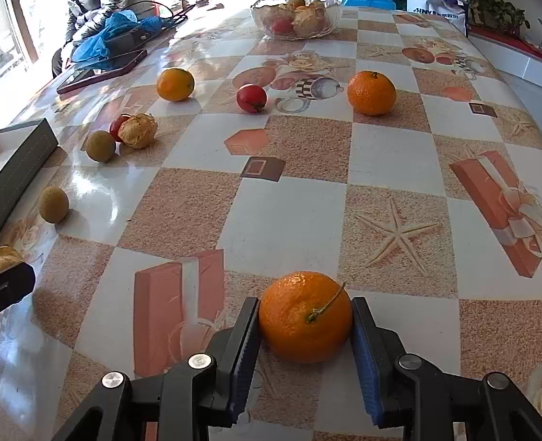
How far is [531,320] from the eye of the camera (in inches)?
3.96

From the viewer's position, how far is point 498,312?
10.9 centimetres

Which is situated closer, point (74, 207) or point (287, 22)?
point (74, 207)

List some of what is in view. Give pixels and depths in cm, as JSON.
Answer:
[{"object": "small red fruit", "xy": [251, 97], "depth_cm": 21.2}]

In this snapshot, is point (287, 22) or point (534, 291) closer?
point (534, 291)

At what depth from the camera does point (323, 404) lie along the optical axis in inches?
3.98

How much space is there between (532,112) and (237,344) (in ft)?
6.101

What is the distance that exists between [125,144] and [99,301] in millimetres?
140

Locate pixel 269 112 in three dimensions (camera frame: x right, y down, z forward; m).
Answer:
(-0.002, -0.086, 0.224)

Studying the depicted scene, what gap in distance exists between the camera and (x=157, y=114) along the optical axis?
0.246 meters

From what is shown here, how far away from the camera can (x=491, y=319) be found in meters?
0.108

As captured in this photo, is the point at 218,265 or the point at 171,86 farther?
the point at 171,86

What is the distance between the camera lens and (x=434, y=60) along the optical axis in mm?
276

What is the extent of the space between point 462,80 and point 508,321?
0.255 m

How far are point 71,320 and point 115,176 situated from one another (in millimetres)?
110

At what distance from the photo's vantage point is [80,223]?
0.176 meters

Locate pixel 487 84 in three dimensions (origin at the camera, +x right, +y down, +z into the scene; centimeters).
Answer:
(22.7, -15.2, 23.2)

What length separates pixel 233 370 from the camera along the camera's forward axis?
0.075 meters
